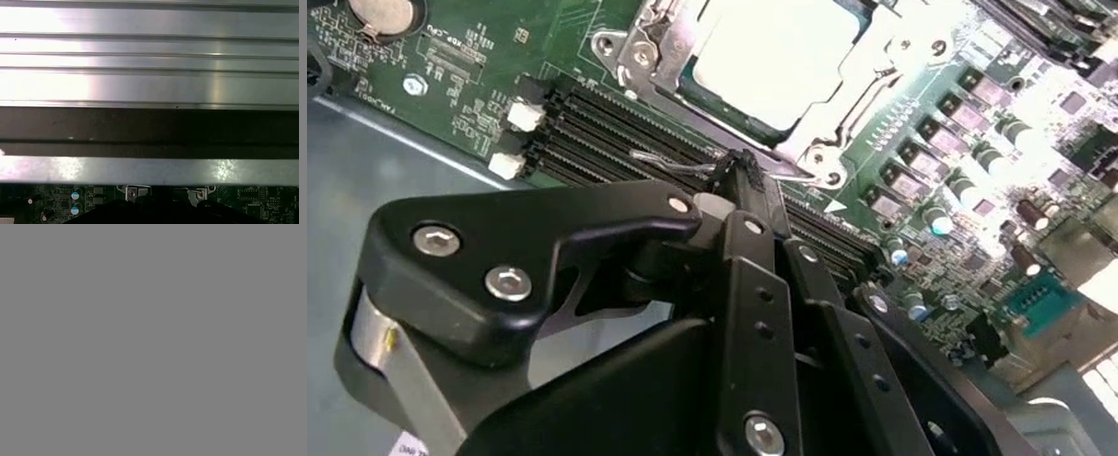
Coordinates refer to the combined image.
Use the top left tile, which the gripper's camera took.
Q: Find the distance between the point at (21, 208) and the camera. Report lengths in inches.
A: 7.0
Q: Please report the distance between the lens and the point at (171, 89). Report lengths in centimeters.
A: 21.6
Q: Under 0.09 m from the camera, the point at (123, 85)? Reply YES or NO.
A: NO
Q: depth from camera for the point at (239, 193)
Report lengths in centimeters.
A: 19.4
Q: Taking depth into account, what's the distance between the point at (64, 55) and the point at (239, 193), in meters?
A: 0.248
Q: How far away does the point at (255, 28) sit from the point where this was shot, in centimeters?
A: 21.7
